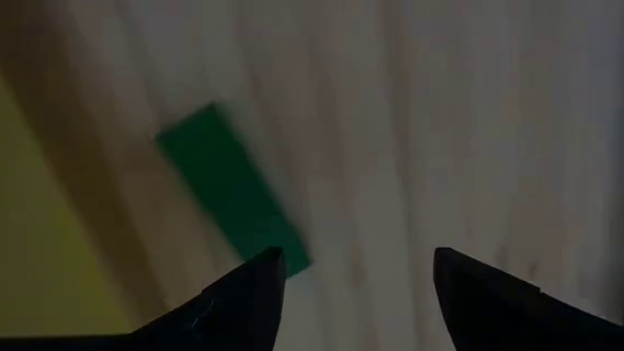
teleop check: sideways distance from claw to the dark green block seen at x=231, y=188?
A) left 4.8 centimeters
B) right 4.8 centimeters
A
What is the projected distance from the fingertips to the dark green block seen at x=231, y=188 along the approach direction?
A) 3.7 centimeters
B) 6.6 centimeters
A
